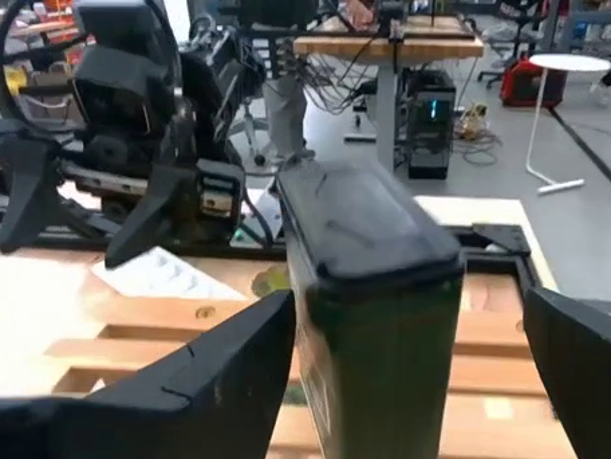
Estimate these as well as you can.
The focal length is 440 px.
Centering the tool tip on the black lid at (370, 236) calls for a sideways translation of 0.4 in left.
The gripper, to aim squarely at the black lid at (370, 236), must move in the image up.
